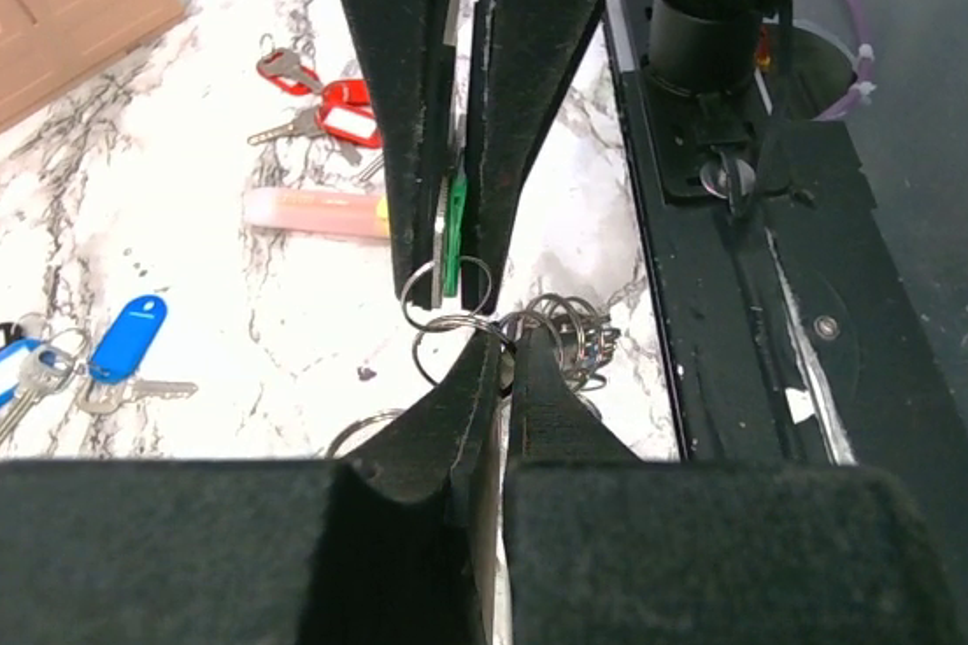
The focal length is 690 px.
* **max dimension of the small blue-headed key near [130, 335]:** 47 mm.
* **the small blue-headed key near [130, 335] distance from lens:** 330 mm.
